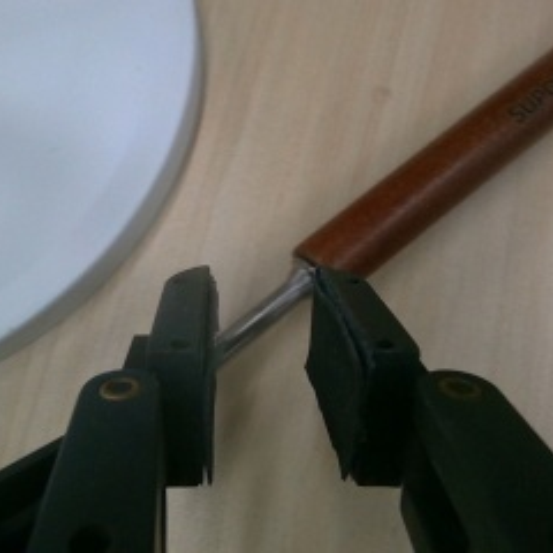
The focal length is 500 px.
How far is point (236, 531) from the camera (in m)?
0.124
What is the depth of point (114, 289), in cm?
14.3
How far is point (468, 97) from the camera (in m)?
0.153
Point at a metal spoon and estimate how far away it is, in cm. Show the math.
Location: (464, 144)
Opposite edges: (415, 156), (453, 205)
Size in the image = sqrt((453 - 415)^2 + (205 - 156)^2) = 62 px
Physical size ≈ 1.6 cm
Depth = focal length * physical size / size in the image = 500 * 1.6 / 62 = 12.9 cm
